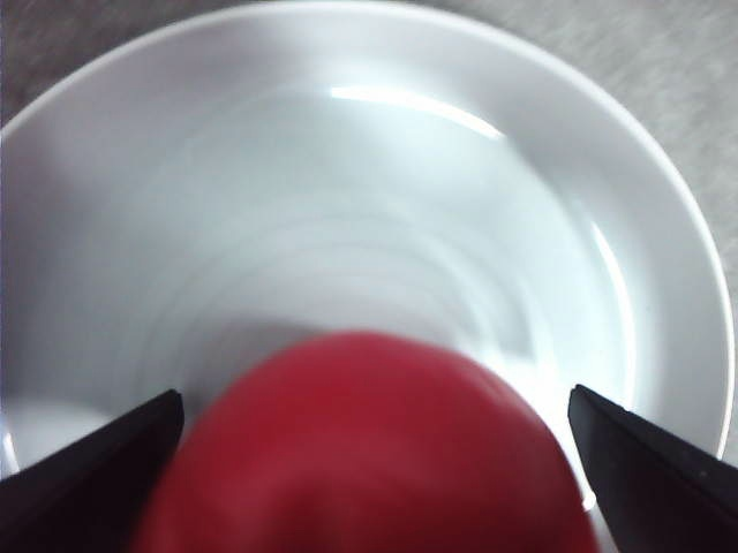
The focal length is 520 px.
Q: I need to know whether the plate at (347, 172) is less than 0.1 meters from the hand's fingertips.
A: yes
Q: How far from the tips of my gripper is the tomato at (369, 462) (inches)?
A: 1.2
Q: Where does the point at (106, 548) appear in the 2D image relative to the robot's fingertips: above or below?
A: below
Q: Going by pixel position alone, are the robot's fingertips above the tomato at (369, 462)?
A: yes
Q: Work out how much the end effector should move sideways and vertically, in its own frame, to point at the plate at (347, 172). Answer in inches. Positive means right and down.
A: (-0.3, -2.0)
